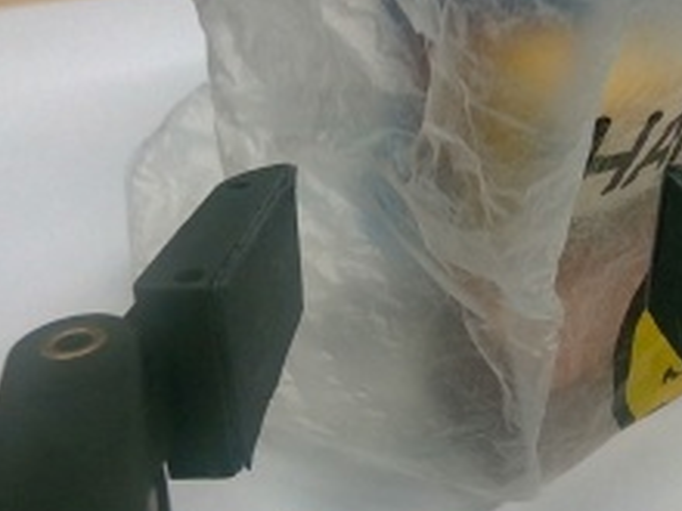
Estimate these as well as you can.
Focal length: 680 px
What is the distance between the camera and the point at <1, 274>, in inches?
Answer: About 11 in.
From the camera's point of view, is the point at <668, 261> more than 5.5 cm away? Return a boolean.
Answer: true
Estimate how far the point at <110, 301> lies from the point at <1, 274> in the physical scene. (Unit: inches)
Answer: 2 in
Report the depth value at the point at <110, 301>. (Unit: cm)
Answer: Around 27 cm.
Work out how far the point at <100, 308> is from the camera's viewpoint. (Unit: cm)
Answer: Looks like 27 cm.
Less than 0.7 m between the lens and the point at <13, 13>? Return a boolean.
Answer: true
